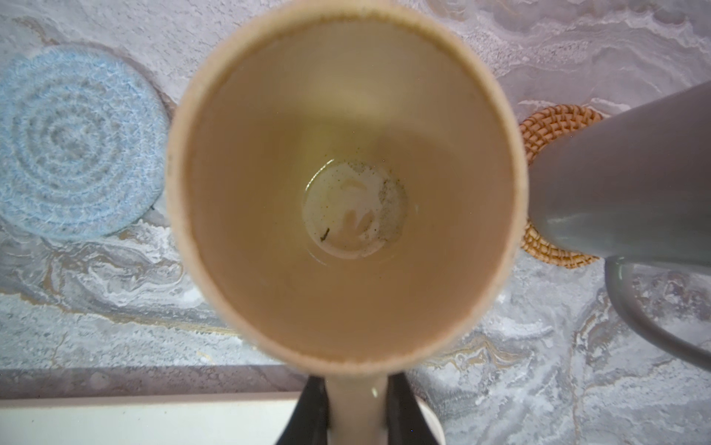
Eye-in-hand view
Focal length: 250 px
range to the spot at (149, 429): 152 millimeters
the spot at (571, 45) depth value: 184 millimeters
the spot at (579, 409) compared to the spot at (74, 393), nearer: the spot at (74, 393)
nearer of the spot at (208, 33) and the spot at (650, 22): the spot at (208, 33)
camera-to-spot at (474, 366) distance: 177 millimeters
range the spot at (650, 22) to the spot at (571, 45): 69 millimeters
